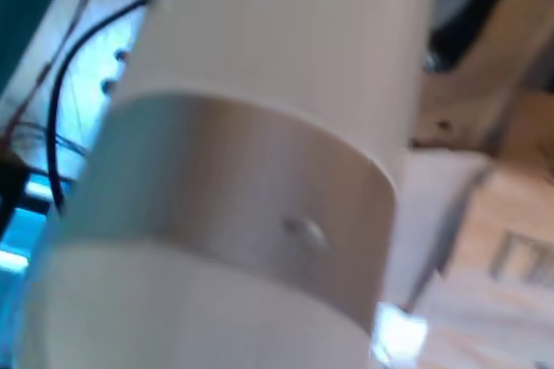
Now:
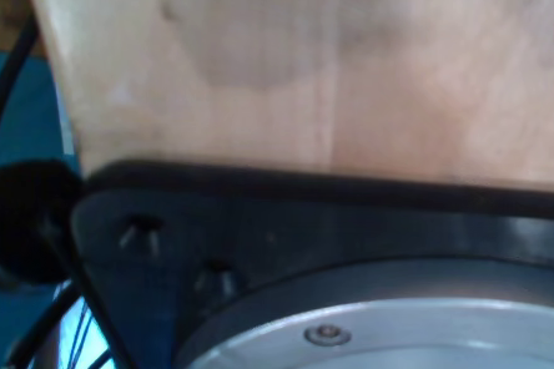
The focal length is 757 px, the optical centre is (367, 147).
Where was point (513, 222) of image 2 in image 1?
out of view
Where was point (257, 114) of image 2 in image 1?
out of view
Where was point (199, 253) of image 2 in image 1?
out of view
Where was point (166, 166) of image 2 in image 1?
out of view
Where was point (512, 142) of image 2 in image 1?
out of view
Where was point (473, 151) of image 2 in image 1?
out of view
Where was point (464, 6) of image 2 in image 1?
out of view
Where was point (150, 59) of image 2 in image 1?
out of view
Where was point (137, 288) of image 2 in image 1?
out of view
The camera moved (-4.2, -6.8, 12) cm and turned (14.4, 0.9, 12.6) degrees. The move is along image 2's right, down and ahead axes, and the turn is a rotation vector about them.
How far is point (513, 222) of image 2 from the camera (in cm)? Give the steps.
Same point in image 1: out of view, so can't triangulate
Depth ≈ 13.4 cm
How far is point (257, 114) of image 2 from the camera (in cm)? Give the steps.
Same point in image 1: out of view, so can't triangulate
Depth ≈ 12.4 cm
